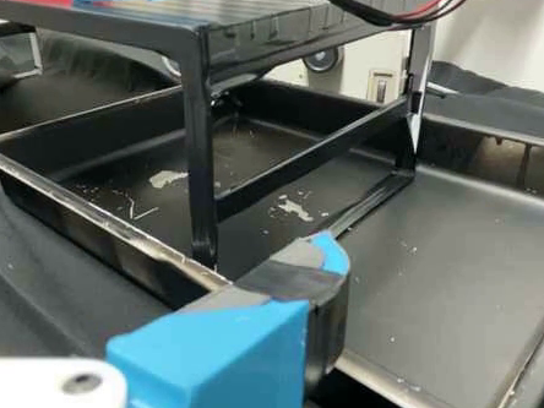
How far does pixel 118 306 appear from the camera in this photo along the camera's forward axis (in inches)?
11.51

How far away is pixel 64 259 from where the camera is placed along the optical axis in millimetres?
329

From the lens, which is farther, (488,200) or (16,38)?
(16,38)

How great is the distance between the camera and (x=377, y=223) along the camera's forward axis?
1.216 ft

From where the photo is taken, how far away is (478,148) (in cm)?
41.2

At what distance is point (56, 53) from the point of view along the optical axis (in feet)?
2.336

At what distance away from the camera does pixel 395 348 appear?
10.62 inches

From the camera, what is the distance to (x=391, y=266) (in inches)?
12.92

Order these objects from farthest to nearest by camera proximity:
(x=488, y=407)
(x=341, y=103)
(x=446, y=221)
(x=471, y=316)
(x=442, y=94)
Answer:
(x=442, y=94), (x=341, y=103), (x=446, y=221), (x=471, y=316), (x=488, y=407)

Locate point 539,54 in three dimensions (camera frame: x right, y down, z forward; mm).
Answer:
(313, -176, 661)

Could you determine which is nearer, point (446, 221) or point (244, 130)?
point (446, 221)

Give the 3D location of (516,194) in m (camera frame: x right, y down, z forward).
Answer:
(0.174, -0.007, 0.404)

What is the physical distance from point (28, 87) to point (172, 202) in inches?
13.71

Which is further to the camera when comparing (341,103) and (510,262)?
(341,103)

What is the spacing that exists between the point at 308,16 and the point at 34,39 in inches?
23.72

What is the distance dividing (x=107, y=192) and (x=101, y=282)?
0.367 feet

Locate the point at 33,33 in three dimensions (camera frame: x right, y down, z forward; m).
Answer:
(-0.324, -0.231, 0.731)

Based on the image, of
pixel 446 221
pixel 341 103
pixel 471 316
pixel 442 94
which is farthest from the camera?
pixel 442 94

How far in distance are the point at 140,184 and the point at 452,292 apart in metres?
0.237

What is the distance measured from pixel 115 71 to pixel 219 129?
0.205 meters

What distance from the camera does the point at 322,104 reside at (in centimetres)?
49.2

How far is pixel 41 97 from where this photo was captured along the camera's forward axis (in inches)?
23.85
